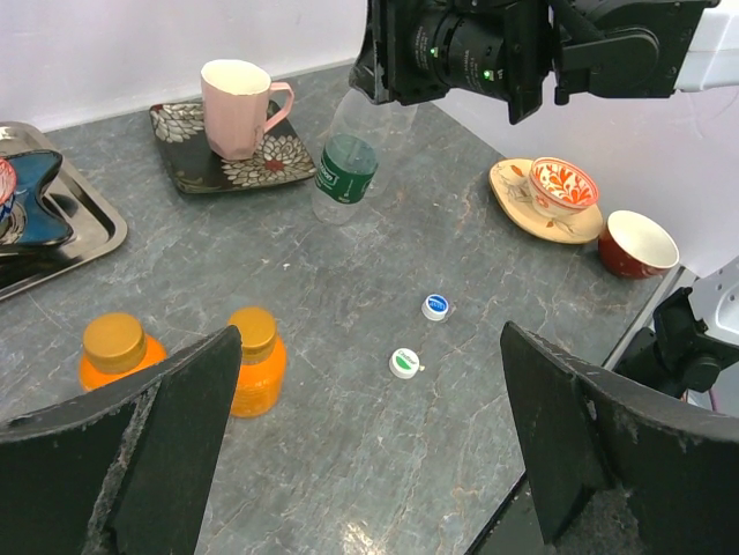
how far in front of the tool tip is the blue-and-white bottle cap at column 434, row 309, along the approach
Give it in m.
Approximately 0.243 metres.
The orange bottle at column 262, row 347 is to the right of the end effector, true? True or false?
False
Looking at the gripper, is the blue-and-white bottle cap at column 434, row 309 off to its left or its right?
The blue-and-white bottle cap at column 434, row 309? right.
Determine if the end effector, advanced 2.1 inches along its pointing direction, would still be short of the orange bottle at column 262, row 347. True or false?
True
